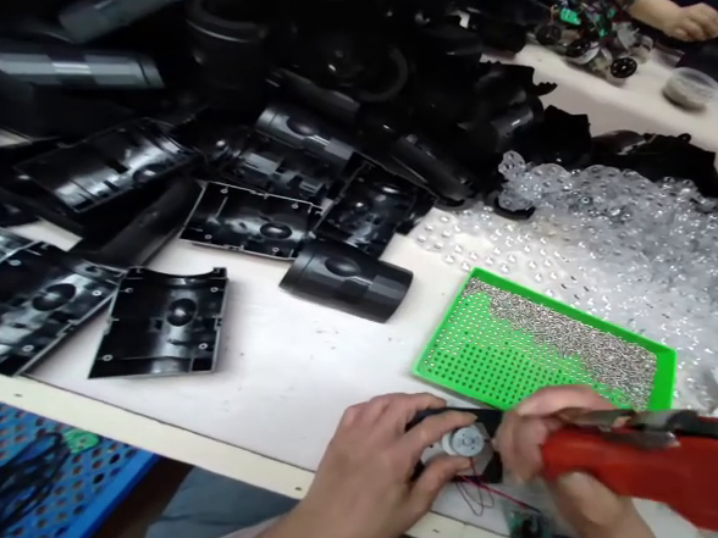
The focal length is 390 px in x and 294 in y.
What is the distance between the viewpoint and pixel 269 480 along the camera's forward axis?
32.1 cm

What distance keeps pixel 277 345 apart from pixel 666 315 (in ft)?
1.424

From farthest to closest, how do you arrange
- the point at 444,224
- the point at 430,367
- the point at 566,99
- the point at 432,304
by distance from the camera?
1. the point at 566,99
2. the point at 444,224
3. the point at 432,304
4. the point at 430,367

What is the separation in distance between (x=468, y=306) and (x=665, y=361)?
0.225 metres

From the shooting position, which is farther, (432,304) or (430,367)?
(432,304)

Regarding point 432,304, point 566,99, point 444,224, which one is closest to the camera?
point 432,304

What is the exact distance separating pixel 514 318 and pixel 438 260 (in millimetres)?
114

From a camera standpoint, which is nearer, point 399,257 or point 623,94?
point 399,257

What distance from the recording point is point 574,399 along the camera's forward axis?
0.191 meters

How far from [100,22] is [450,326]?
46.1 cm

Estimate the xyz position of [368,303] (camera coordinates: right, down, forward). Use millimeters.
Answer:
(11, 41, 367)

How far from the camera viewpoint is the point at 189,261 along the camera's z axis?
391 millimetres

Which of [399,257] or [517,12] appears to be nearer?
[399,257]

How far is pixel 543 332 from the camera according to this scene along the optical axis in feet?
1.253

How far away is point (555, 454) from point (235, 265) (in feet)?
1.042

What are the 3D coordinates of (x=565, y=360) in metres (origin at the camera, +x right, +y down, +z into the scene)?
(0.208, 0.123, 0.372)

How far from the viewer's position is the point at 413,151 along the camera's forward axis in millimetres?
394

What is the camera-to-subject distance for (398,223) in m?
0.405

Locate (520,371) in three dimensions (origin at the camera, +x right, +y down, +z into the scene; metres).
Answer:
(0.157, 0.132, 0.367)

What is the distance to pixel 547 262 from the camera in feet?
1.433

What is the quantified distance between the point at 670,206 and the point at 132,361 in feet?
1.871

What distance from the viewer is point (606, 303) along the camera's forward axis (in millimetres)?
416

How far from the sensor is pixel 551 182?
426 millimetres
